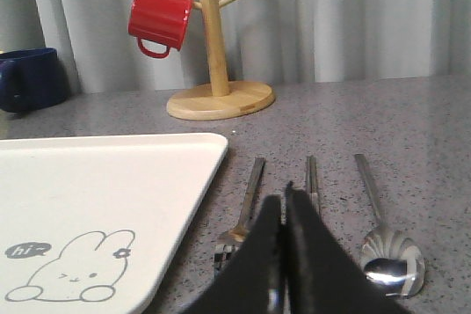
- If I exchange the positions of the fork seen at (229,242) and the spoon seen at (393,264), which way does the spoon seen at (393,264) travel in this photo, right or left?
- left
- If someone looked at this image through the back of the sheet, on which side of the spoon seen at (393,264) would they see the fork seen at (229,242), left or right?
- right
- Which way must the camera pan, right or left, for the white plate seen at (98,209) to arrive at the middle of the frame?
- left
